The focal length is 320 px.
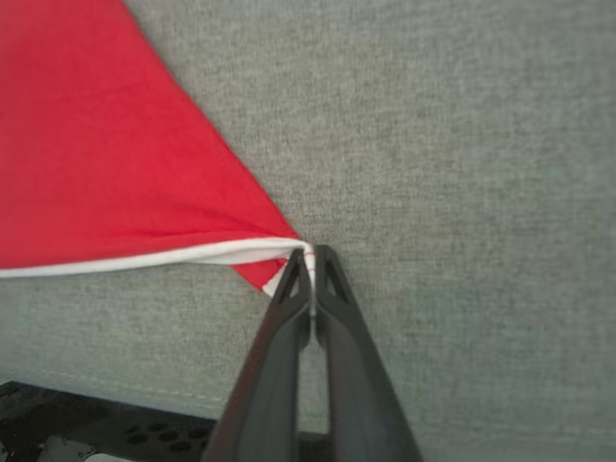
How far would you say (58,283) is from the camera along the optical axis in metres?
0.113

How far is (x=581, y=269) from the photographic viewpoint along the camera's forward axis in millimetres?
77

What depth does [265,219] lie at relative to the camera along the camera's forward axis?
0.094 metres

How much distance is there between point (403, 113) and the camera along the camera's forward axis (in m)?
0.084

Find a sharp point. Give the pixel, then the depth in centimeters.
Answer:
(282, 253), 9.4 centimeters

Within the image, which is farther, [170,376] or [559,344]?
[170,376]

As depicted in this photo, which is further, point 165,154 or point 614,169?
point 165,154

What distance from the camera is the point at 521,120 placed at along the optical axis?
0.255ft

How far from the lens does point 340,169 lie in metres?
0.088

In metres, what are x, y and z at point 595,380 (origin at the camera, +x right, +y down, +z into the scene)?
(0.072, 0.037, 0.078)

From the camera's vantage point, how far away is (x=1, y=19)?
4.31 inches

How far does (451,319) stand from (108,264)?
10.8 cm

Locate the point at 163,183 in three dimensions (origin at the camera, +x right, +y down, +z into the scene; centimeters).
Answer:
(-4.6, -1.5, 10.0)

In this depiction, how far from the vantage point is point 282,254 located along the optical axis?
9.4 cm

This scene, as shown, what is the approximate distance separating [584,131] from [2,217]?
0.188 m

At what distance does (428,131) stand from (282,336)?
6.3cm

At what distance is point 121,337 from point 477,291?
0.378 ft
